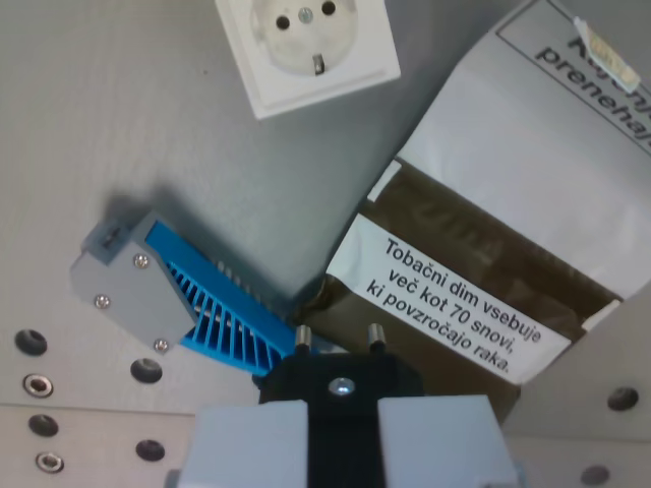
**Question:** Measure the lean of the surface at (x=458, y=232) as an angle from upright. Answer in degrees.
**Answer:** 88

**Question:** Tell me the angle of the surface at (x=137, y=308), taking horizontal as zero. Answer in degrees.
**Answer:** 1

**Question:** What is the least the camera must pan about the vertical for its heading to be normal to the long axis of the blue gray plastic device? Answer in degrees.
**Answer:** 44

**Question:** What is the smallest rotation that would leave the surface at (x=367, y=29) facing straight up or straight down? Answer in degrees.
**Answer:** 4

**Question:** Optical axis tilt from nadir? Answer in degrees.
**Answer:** 25

